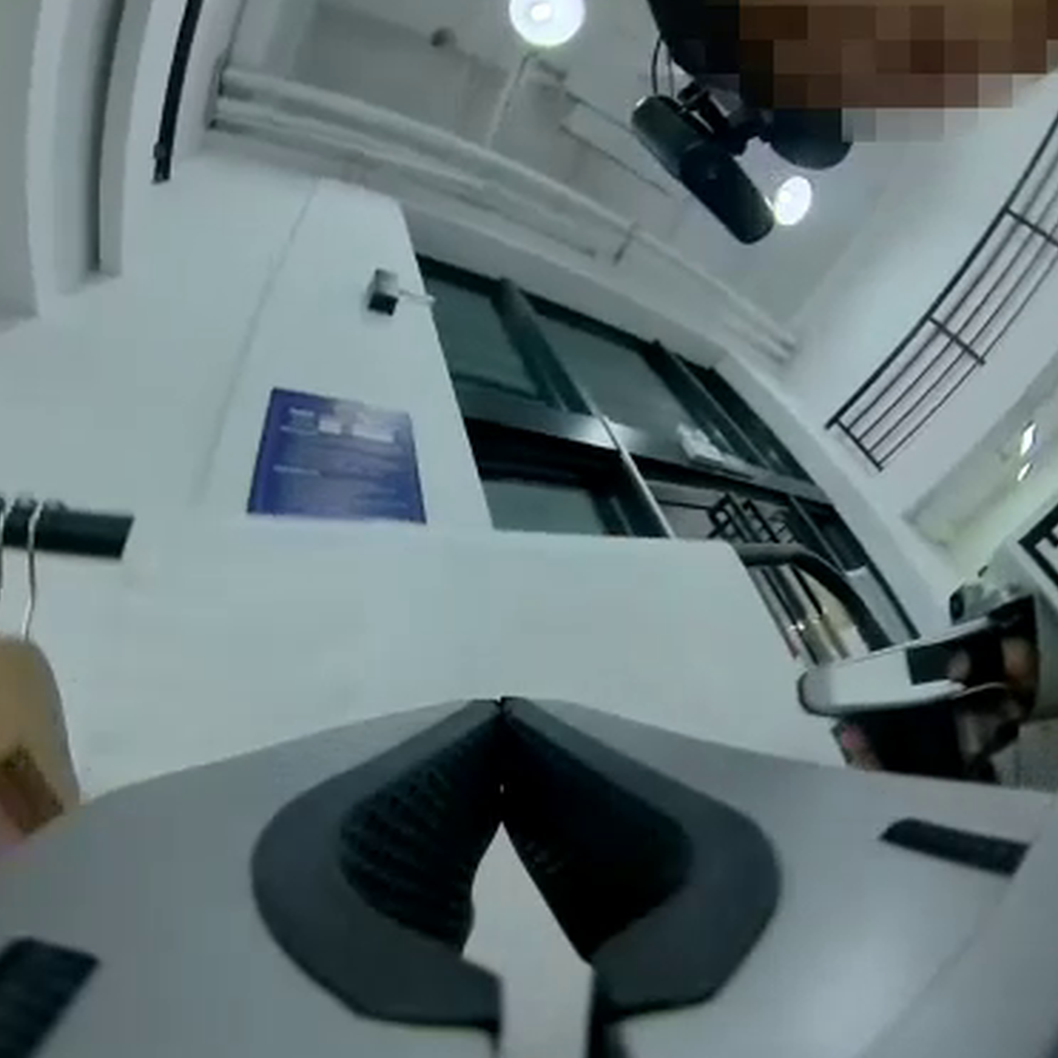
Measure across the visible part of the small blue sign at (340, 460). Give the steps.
True size ≈ 29.8 cm
Opposite edges: (258, 449), (418, 472)
Size in pixels = √((418 - 258)² + (472 - 449)²) = 162 px
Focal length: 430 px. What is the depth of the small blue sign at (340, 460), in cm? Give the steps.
Distance = focal length × true size / size in pixels = 430 × 29.8 / 162 = 79.1 cm
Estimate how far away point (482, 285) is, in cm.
310.2
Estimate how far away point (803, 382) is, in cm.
447.0
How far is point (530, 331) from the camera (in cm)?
263.5
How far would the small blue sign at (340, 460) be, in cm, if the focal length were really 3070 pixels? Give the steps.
Distance = focal length × true size / size in pixels = 3070 × 29.8 / 162 = 564.7 cm
